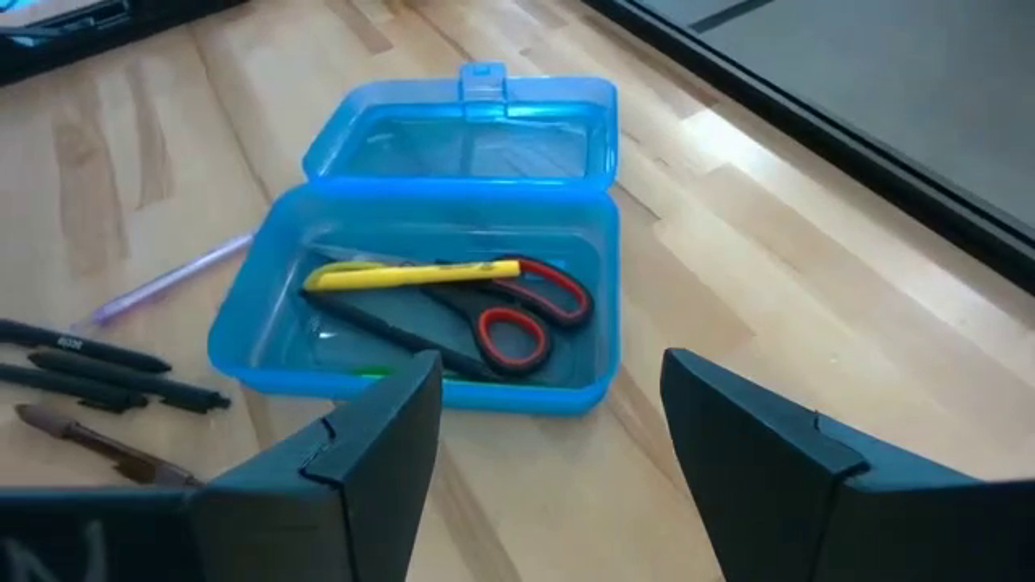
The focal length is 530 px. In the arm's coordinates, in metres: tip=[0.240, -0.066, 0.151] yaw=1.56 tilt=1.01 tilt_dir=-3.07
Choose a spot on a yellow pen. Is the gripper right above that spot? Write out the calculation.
Yellow pen: at (414, 277)
Going straight down, the gripper lands at: (588, 542)
Gap right in the picture ≈ -0.090 m
Gap up in the picture ≈ 0.144 m
Picture right, in the arm's axes = (cos(yaw), sin(yaw)) = (cos(1.56), sin(1.56)) = (0.011, 1.000)
Picture up, in the arm's axes = (-sin(yaw), cos(yaw)) = (-1.000, 0.011)
Move = gap right × picture right + gap up × picture up = -0.090 × (0.011, 1.000) + 0.144 × (-1.000, 0.011) = (-0.145, -0.088) m
Target = tip + move = (0.240, -0.066) + (-0.145, -0.088) = (0.095, -0.154) m
Length of the move = √((-0.145)² + (-0.088)²) = 0.170 m
Lined up (within 0.02 m)? 0.170 ≥ 0.02, so no
